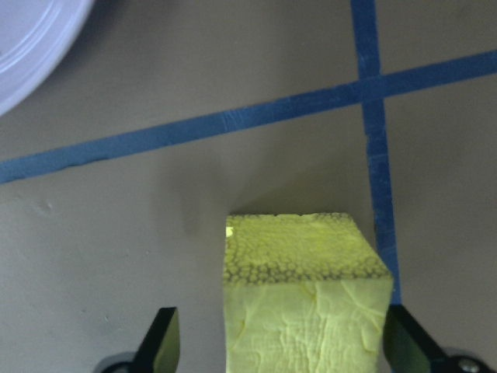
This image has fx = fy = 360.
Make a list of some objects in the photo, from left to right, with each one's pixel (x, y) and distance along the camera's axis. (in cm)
white plate: [35, 35]; 13.8 cm
yellow sponge: [303, 294]; 12.2 cm

